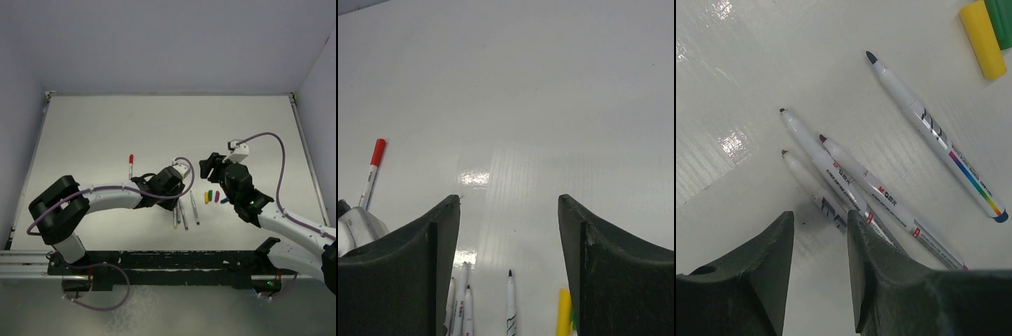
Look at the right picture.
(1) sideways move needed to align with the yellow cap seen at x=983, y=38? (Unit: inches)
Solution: 3.4 in right
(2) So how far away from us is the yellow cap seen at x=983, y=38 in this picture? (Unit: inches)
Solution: 5.6 in
